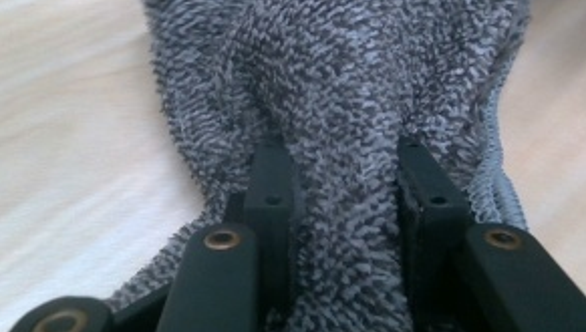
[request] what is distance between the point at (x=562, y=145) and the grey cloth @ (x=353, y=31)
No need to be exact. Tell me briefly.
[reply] approx 4 inches
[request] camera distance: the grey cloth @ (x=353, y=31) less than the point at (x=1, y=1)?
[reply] yep
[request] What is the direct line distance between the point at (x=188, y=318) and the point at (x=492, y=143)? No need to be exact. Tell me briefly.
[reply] ~3 inches
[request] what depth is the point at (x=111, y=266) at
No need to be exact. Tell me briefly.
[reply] I'd estimate 4 inches.
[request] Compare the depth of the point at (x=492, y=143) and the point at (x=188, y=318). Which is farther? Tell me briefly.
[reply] The point at (x=492, y=143), by depth.
